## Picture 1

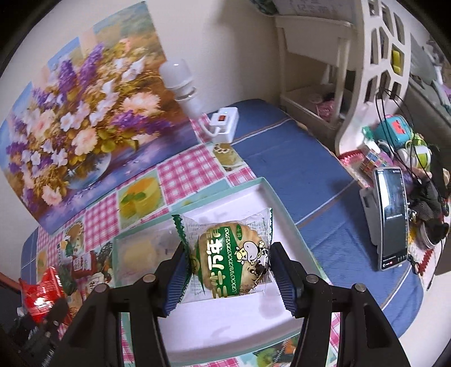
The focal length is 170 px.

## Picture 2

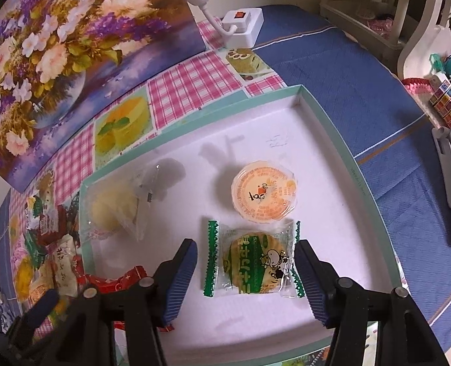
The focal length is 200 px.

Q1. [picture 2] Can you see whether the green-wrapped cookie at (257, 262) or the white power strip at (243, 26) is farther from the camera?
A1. white power strip

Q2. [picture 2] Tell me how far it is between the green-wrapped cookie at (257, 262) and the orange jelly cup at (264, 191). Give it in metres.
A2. 0.055

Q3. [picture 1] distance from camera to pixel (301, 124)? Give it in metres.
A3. 0.391

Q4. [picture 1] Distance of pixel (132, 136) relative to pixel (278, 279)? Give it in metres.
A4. 0.389

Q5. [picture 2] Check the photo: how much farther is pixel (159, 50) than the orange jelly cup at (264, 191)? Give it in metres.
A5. 0.124

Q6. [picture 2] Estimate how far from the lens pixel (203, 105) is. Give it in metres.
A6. 0.244

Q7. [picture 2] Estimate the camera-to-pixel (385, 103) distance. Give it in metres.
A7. 0.187

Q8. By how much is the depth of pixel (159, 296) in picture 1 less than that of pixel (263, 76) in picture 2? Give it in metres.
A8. 0.176

